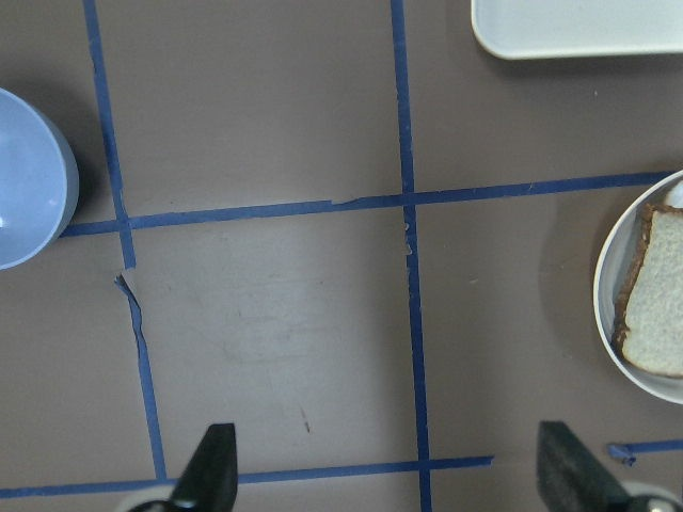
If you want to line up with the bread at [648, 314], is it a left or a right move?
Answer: right
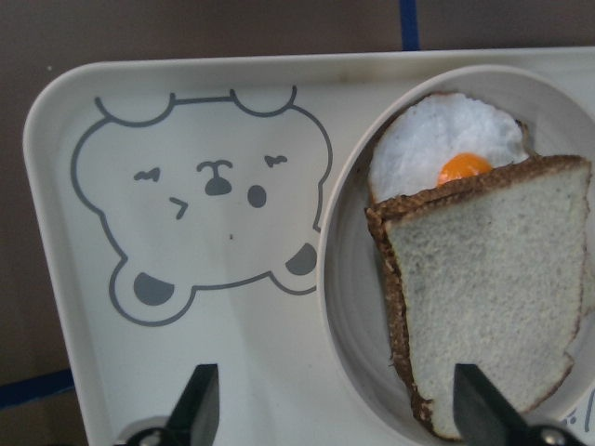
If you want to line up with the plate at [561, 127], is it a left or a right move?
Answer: right
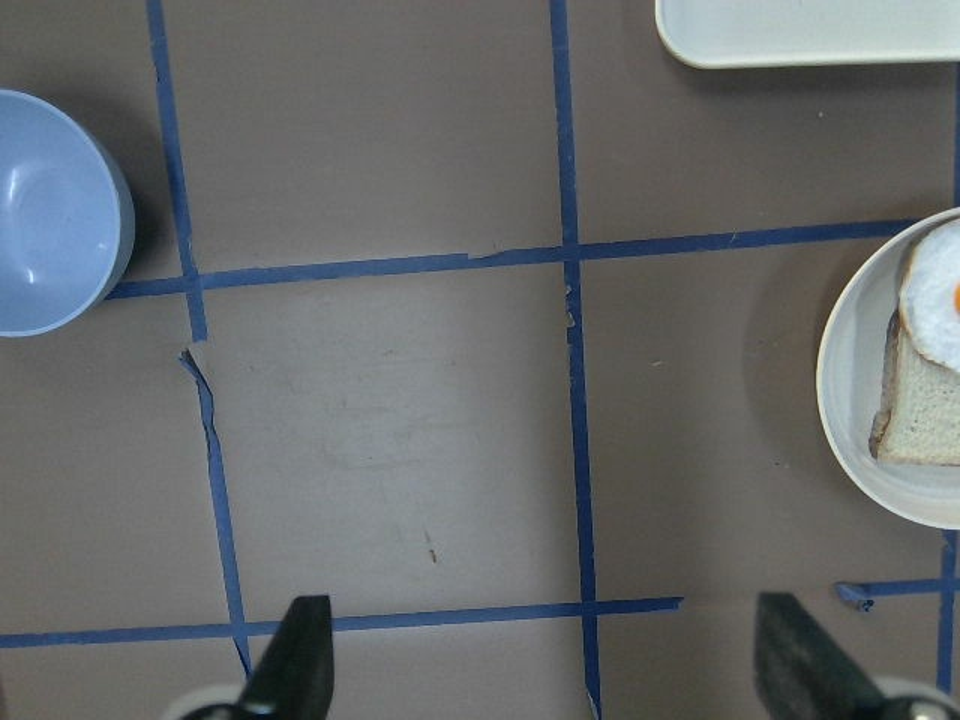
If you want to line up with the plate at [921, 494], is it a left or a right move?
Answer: right
